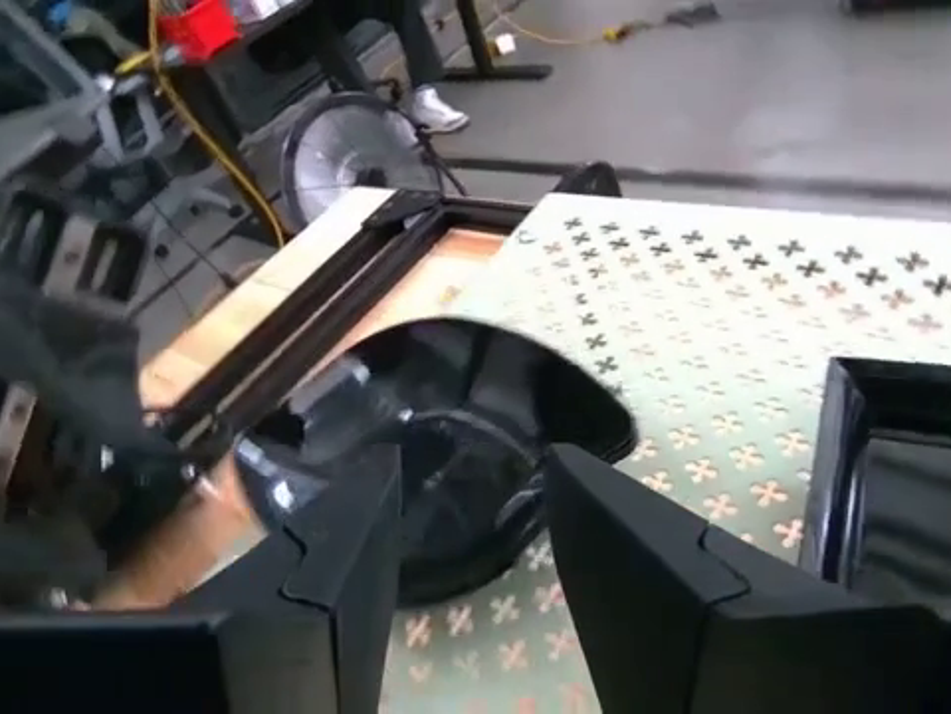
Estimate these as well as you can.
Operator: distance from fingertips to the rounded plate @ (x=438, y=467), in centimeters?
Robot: About 5.6 centimeters
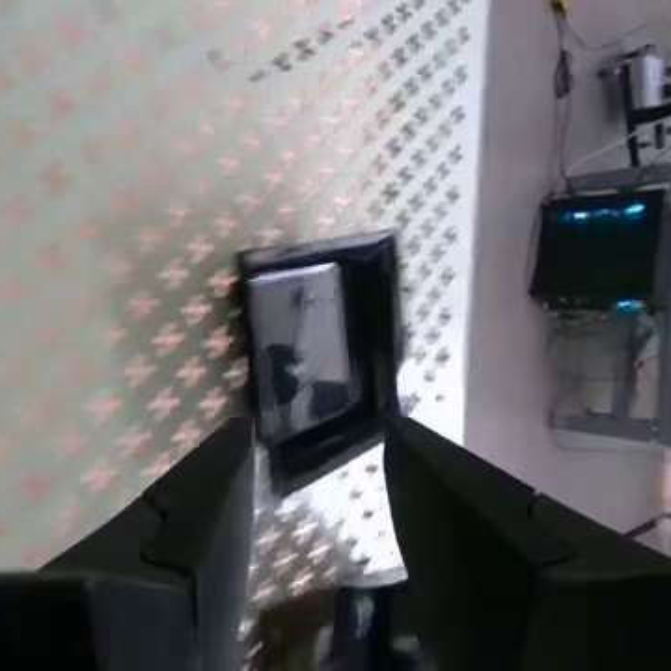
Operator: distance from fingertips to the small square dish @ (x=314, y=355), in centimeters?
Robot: About 6.3 centimeters
